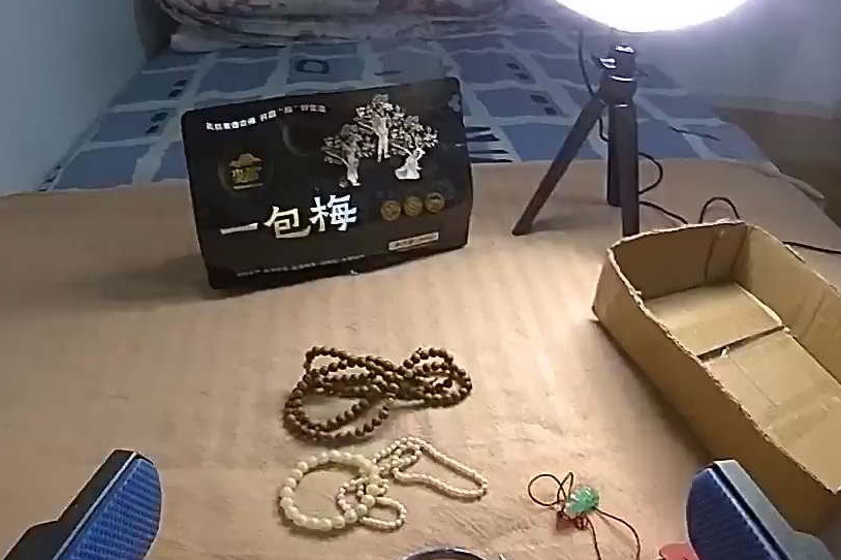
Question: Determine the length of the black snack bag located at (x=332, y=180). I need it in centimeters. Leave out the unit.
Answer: 23.3

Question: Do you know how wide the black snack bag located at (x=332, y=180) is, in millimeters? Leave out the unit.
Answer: 149

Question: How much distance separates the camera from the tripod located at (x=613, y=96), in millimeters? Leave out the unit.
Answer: 517

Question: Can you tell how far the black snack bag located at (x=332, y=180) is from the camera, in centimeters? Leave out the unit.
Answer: 51.2

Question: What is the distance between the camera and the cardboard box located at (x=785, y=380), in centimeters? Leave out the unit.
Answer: 43.1

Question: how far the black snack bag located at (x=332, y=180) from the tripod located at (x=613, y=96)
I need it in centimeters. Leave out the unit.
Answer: 25.0

